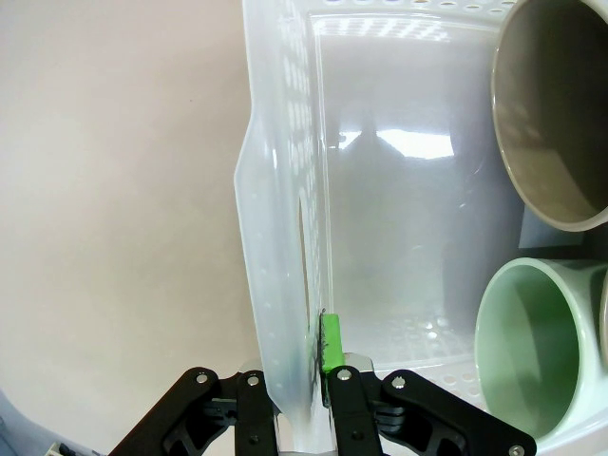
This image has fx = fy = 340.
* **the spot at pixel (155, 269) depth from viewpoint:** 19.5 cm.
* **farther object (the spot at pixel (172, 14) | the spot at pixel (53, 335)):** The spot at pixel (53, 335).
* **which nearer the spot at pixel (585, 270) or the spot at pixel (153, 358):** The spot at pixel (585, 270).
* **the spot at pixel (402, 288) depth:** 20.5 cm.
* **depth at the spot at pixel (30, 106):** 16.7 cm.
